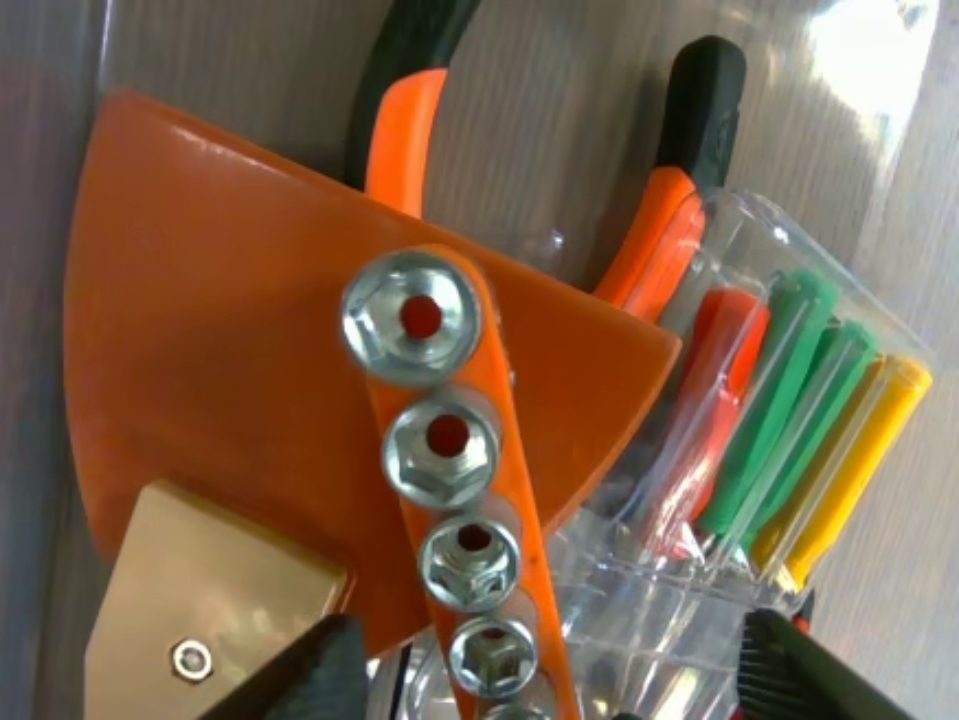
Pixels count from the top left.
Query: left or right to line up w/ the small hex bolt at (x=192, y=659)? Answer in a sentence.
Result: The lateral correction needed for the small hex bolt at (x=192, y=659) is to the left.
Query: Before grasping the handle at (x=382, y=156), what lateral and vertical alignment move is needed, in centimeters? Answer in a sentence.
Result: To line the gripper up with the handle at (x=382, y=156), it should move 2.7 centimeters to the left and 5.7 centimeters up.
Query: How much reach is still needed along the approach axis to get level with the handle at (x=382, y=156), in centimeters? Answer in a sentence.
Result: Looking down the gripper's axis, the fingertips are behind the handle at (x=382, y=156) by 4.7 centimeters.
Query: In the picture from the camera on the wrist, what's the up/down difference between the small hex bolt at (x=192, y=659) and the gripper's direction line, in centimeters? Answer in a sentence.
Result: According to the wrist camera, the small hex bolt at (x=192, y=659) sits relative to the claw's center line at 1.2 centimeters down.
